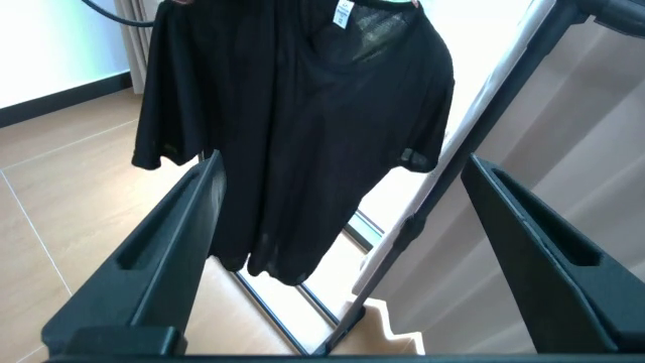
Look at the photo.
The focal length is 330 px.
<question>i need the depth for the spot at pixel (56, 59)</question>
<answer>about 1.50 metres</answer>
<question>the spot at pixel (385, 299) vs the spot at pixel (464, 215), which is further away</question>
<answer>the spot at pixel (385, 299)</answer>
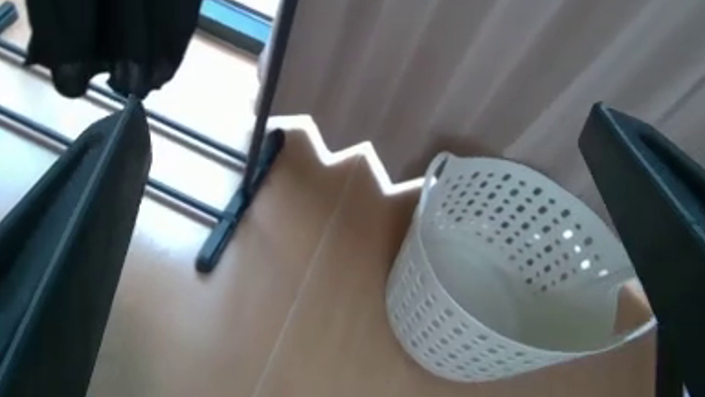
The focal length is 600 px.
<question>i need the depth for the spot at pixel (246, 304)</question>
<answer>about 1.19 metres</answer>
<question>the spot at pixel (437, 166) vs the spot at pixel (182, 107), which is further away</question>
<answer>the spot at pixel (182, 107)</answer>
